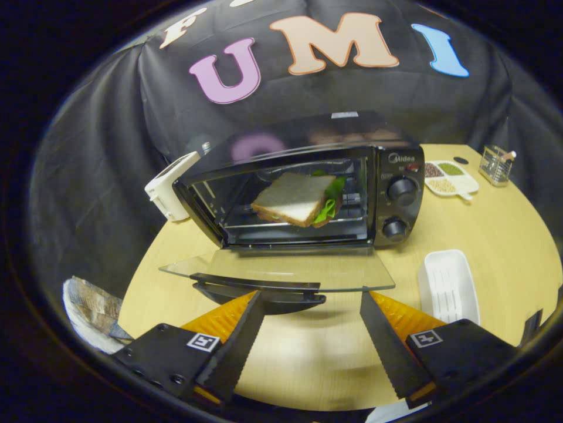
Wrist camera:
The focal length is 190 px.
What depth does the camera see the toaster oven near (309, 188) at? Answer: 28.5 cm.
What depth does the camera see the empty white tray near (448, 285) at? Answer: 17.1 cm.
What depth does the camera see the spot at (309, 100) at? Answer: 53.1 cm.
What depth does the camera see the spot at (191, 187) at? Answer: 26.8 cm.
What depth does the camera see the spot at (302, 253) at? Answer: 32.5 cm.
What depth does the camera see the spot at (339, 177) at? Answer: 28.5 cm.
